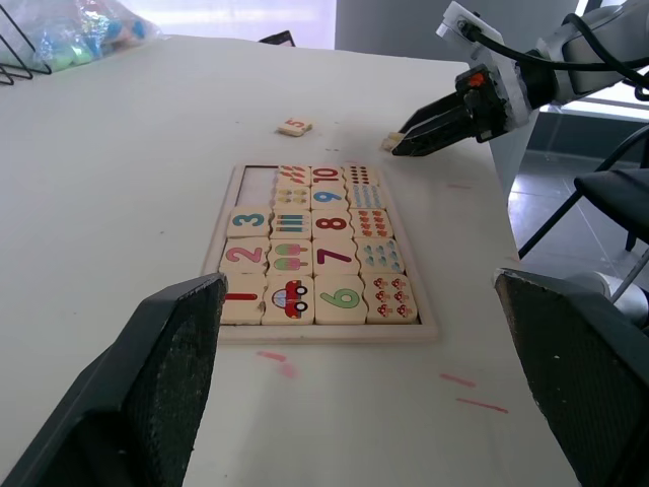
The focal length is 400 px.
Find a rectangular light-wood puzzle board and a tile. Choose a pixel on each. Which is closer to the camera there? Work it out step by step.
Rectangular light-wood puzzle board: at (309, 244), depth: about 26.1 cm
Tile: at (341, 304), depth: about 22.0 cm
Comparison: 22.0 < 26.1
Closer: tile
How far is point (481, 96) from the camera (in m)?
0.342
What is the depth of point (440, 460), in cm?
15.9
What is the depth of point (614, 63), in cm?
30.5
